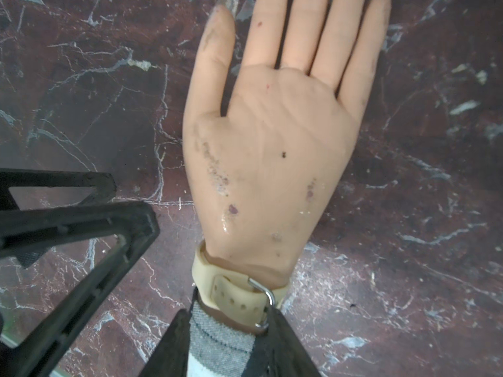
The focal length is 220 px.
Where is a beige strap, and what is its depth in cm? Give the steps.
Position in the image: (227, 292)
Opposite edges: (211, 307), (238, 273)
Apparent size = √((238 − 211)² + (307 − 273)²) = 43 px
Actual size ≈ 2.1 cm
Depth = focal length × actual size ÷ apparent size = 220 × 2.1 ÷ 43 = 10.7 cm
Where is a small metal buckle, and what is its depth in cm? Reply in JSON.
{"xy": [253, 282], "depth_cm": 10.8}
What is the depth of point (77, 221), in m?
0.075
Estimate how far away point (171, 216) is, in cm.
17.3
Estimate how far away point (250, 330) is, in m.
0.108
